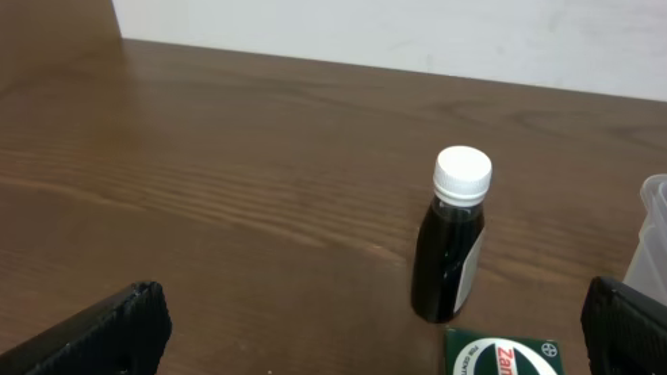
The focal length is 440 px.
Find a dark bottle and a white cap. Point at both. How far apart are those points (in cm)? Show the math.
Dark bottle: pixel (451, 229), depth ≈ 24.0 cm
White cap: pixel (463, 165), depth ≈ 23.0 cm
Difference across the image ≈ 3.5 cm
Depth difference = 24.0 - 23.0 = 1.0 cm
Total distance = sqrt(difference across the image^2 + depth difference^2) = sqrt(3.5^2 + 1.0^2) = 3.6 cm
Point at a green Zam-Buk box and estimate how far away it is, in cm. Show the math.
Pixel: (490, 363)
Opposite edges: (445, 358), (559, 358)
Span in the image = 559 - 445 = 114 px
Actual span ≈ 6.0 cm
Depth = focal length * actual span / span in the image = 440 * 6.0 / 114 = 23.2 cm
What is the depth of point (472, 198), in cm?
23.0
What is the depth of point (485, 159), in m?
0.24
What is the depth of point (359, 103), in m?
0.53
